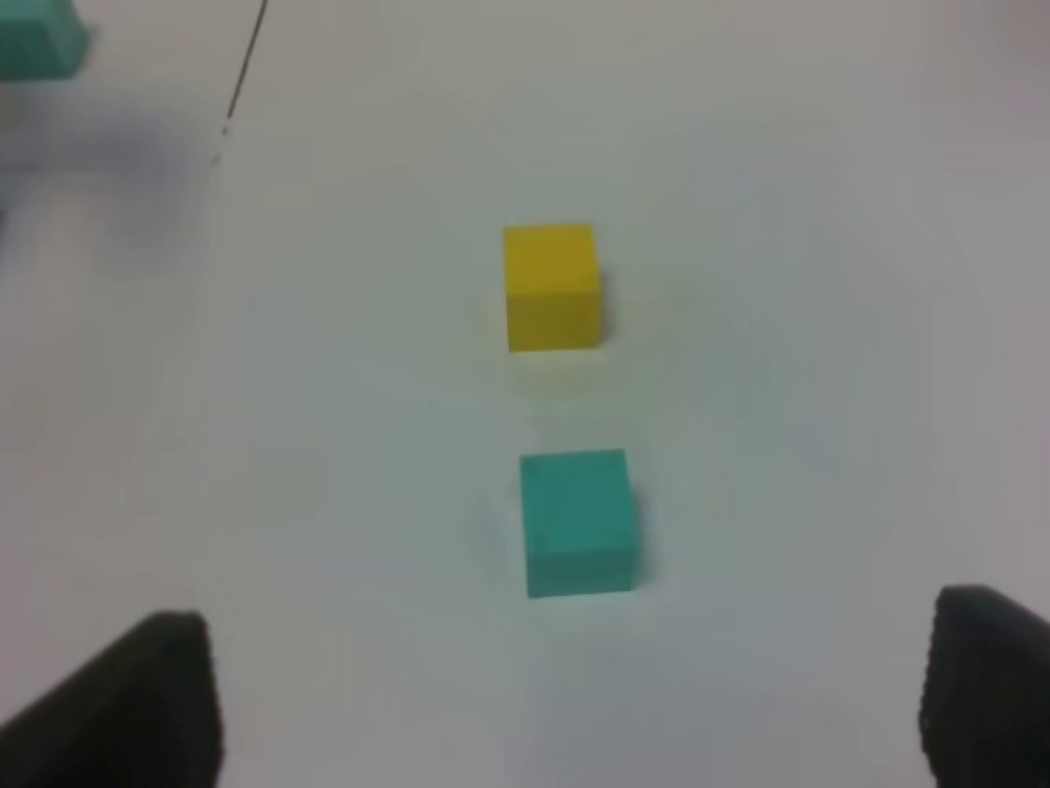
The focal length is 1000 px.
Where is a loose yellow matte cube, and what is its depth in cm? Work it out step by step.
Location: (550, 288)
Opposite edges: (549, 226), (556, 349)
Apparent size = sqrt((556 - 549)^2 + (349 - 226)^2) = 123 px
Real size ≈ 5.3 cm
Depth = focal length * real size / apparent size = 1000 * 5.3 / 123 = 43.1 cm
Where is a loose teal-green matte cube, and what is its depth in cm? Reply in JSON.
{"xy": [578, 522], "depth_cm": 34.7}
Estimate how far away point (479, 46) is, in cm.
56.6
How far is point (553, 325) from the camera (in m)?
0.42
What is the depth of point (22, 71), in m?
0.53
